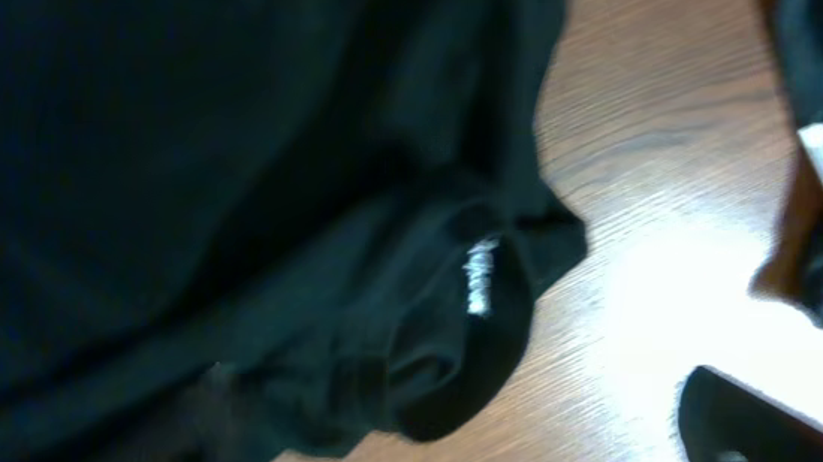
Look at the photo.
Suppose the black garment seen at [259, 157] gets flicked horizontally so it crosses the whole picture before leaving. Does it go right or left?
=> right
The black garment seen at [259, 157] would end up on which side, right or left, if the picture were turned through 360°?
=> left
